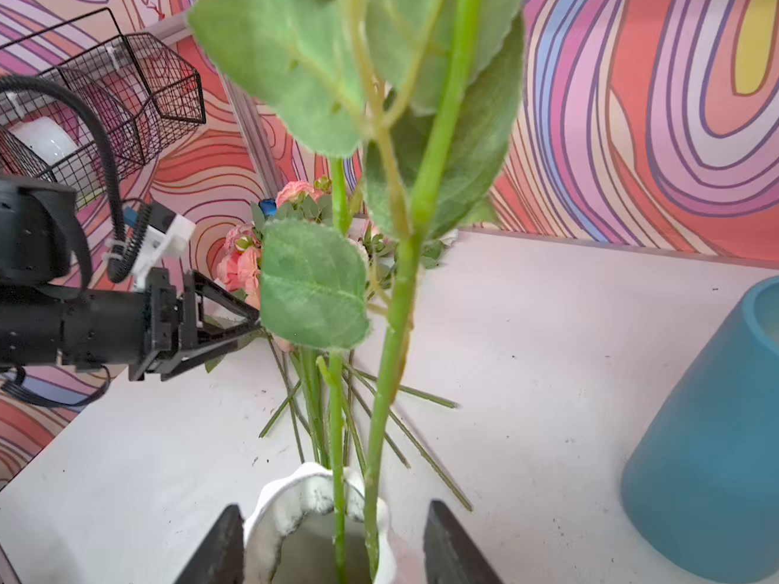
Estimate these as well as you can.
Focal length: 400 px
hand lateral shift for the blue cylindrical pot at (x=776, y=430): right: 0.226 m
the blue cylindrical pot at (x=776, y=430) approach-axis distance ahead of gripper: 0.091 m
